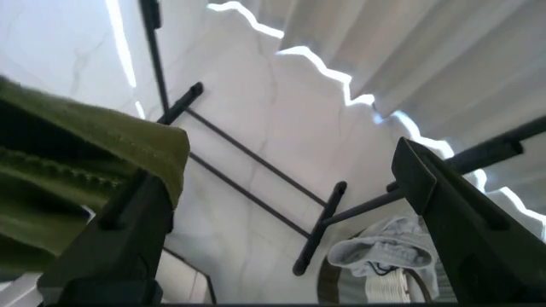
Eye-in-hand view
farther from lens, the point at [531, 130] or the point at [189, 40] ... point at [189, 40]
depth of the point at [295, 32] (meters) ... 1.3
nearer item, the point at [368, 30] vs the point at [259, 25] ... point at [368, 30]
